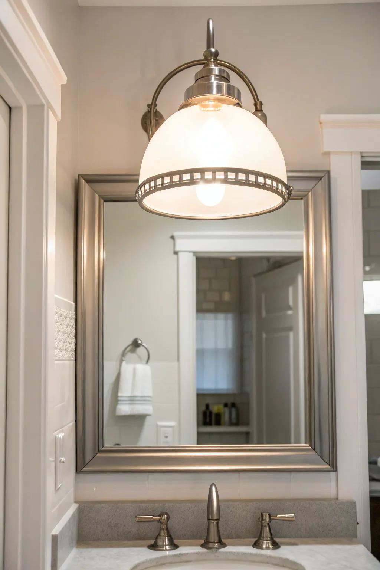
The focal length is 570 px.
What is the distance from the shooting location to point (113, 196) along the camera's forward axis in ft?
5.61

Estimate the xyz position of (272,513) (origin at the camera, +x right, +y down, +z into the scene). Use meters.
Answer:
(0.23, 0.64, 1.61)

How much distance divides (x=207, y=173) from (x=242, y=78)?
27.5 inches

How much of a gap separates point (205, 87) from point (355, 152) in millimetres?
784

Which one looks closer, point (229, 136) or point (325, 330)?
point (229, 136)

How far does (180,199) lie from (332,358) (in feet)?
2.29

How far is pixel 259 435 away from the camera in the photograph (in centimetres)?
167

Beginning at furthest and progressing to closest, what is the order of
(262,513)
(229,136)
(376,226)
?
(376,226), (262,513), (229,136)

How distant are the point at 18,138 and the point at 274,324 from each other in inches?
35.2

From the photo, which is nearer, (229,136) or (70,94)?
(229,136)

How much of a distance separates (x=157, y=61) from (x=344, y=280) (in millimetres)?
890

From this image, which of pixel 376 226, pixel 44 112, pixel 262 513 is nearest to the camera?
pixel 44 112

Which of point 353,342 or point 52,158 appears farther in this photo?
point 353,342

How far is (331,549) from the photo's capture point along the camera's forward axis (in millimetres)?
1507

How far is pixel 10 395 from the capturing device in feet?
4.06

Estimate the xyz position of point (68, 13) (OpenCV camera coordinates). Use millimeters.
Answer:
(-342, -760, 1600)

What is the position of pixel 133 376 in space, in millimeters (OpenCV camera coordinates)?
(-167, 268, 1675)

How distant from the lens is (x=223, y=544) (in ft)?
4.95

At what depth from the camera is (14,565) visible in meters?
1.22

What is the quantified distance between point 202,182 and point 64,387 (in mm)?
752

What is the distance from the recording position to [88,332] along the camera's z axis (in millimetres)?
1662

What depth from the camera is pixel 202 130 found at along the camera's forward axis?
108 centimetres

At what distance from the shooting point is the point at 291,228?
1729 millimetres
